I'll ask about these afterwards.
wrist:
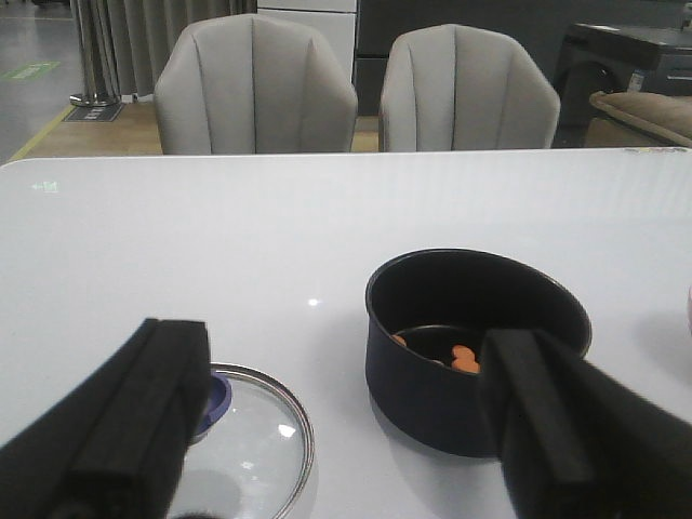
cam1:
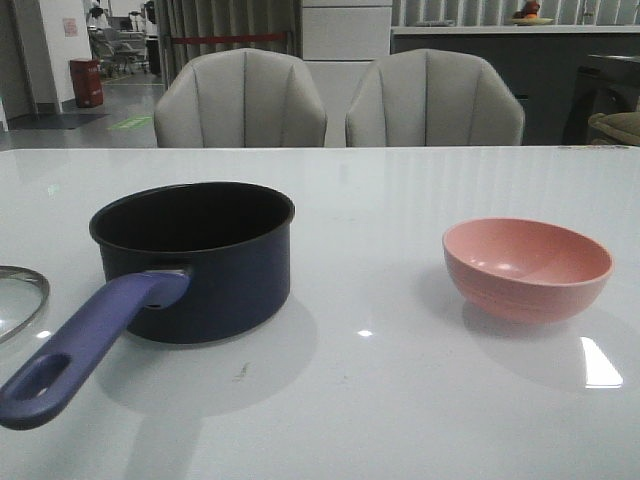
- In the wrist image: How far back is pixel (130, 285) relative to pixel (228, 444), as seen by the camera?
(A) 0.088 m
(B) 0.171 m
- (B)
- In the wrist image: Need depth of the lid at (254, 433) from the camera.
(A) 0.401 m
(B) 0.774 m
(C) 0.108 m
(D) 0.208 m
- (A)
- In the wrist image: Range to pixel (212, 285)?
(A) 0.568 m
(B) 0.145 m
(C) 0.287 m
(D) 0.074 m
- (A)
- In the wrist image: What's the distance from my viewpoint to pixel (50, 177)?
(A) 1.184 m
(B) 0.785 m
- (B)
